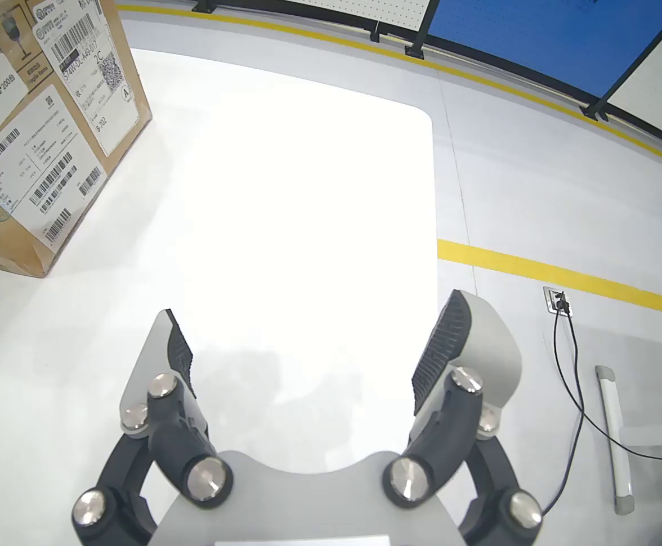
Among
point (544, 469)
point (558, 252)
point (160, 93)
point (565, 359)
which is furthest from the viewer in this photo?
point (558, 252)

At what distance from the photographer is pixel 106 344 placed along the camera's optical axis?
0.21m

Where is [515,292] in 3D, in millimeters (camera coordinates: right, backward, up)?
(719, -1077, -86)

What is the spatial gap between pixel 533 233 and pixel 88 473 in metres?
1.60

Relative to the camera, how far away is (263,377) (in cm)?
21.6

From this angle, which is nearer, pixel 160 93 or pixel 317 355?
pixel 317 355

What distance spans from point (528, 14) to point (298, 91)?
7.884 ft

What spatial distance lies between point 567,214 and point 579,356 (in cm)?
81.1

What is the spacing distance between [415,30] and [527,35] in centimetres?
79.0

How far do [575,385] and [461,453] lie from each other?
1.24m

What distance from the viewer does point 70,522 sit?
0.495 feet

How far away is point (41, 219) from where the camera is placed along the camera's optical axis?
210 millimetres

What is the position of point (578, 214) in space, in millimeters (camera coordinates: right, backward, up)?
(1322, -1440, 309)

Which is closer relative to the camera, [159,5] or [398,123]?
[398,123]

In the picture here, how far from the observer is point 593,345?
102.4 cm

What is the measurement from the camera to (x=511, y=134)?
5.544ft

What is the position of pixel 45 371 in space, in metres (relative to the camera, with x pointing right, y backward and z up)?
(-0.221, -0.189, -0.077)

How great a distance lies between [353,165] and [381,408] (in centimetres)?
27.4

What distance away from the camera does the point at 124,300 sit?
0.740ft

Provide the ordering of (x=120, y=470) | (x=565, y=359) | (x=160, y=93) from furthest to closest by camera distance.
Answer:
(x=565, y=359)
(x=160, y=93)
(x=120, y=470)

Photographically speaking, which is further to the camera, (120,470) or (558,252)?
(558,252)

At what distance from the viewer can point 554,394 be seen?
0.89m

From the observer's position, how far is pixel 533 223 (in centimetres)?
131.4
